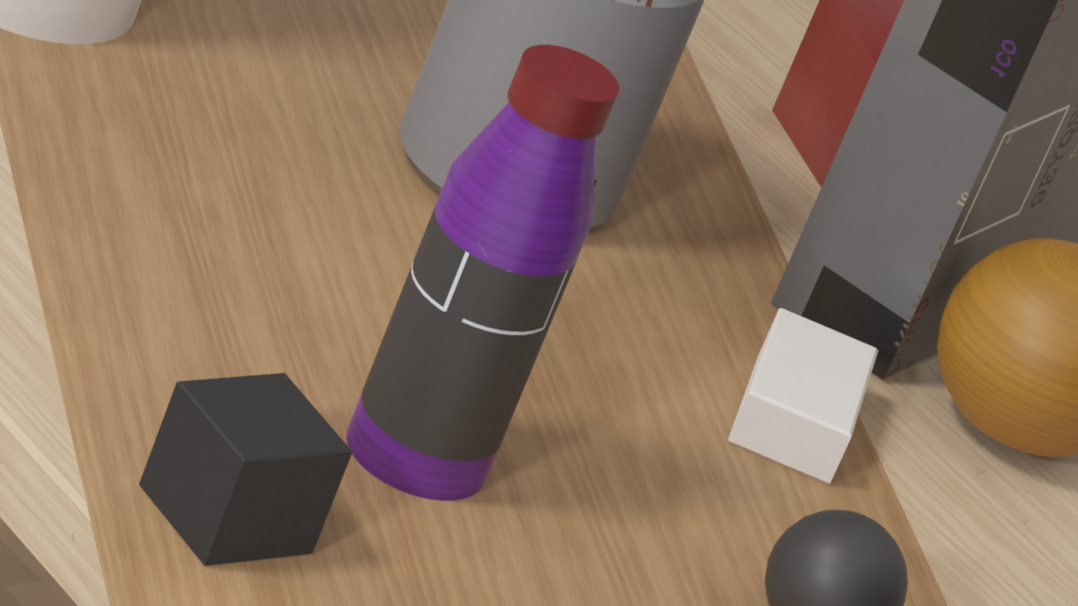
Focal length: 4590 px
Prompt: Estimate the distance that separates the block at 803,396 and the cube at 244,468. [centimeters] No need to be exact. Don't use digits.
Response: twenty-four centimetres

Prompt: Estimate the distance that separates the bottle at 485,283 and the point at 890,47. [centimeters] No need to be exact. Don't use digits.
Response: twenty-two centimetres

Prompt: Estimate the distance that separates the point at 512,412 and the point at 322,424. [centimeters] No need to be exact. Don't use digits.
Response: eight centimetres

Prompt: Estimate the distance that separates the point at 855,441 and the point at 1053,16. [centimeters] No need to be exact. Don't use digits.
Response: fifteen centimetres

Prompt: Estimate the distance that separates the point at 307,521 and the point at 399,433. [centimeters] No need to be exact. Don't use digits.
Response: six centimetres

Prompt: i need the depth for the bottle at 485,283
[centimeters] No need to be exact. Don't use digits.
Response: one hundred thirty-four centimetres

